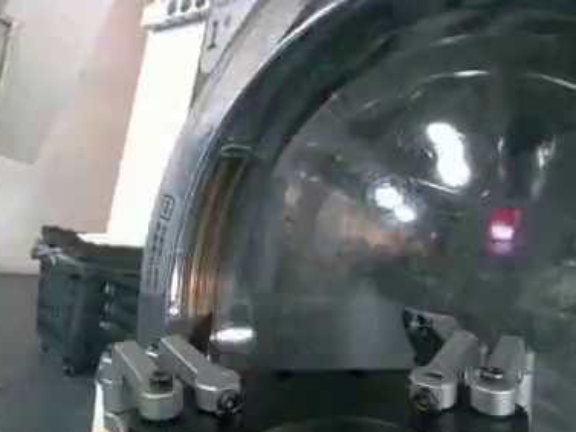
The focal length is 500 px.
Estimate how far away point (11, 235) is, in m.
3.020
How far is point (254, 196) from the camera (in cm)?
45.1
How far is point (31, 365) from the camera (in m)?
1.607
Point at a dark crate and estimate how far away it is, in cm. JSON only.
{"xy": [93, 304], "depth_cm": 156.9}
